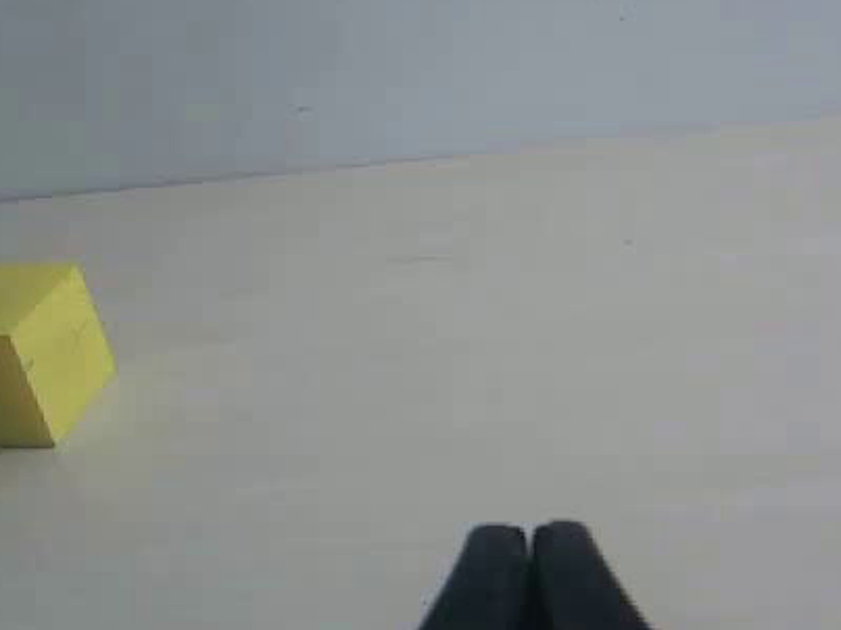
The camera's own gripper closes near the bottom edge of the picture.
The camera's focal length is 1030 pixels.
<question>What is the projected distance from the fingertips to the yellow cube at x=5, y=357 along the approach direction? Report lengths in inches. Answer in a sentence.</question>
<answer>In the gripper's forward direction, the gap from the tips to the yellow cube at x=5, y=357 measures 11.7 in.</answer>
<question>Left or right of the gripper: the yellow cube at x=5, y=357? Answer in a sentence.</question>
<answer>From the hand's current position, the yellow cube at x=5, y=357 is to the left.</answer>
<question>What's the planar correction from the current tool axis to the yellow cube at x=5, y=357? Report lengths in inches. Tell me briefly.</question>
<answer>Move the gripper 8.2 in left and 3.7 in down.</answer>
